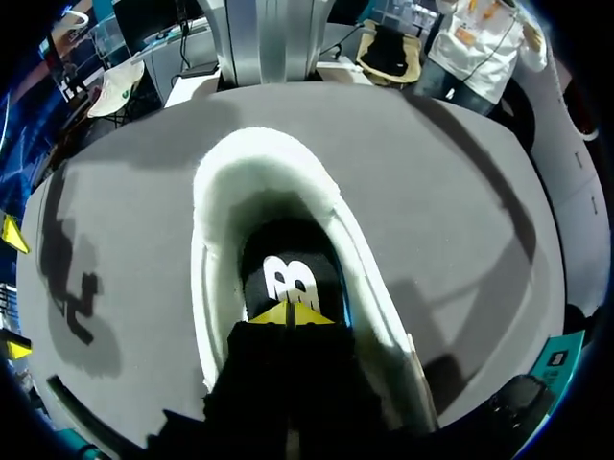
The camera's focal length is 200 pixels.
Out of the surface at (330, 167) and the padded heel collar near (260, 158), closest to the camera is the padded heel collar near (260, 158).
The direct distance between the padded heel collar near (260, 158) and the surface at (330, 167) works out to 15.3 centimeters.
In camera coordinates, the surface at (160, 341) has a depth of 13.0 centimeters.
